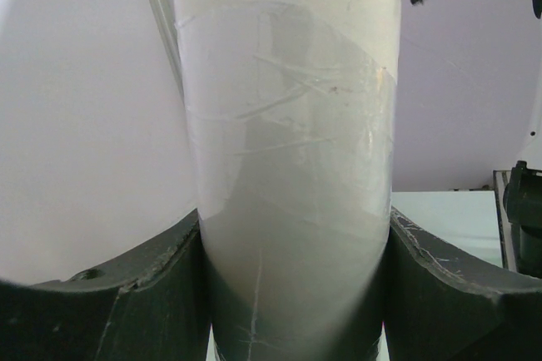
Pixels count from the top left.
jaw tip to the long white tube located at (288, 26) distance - 89 mm
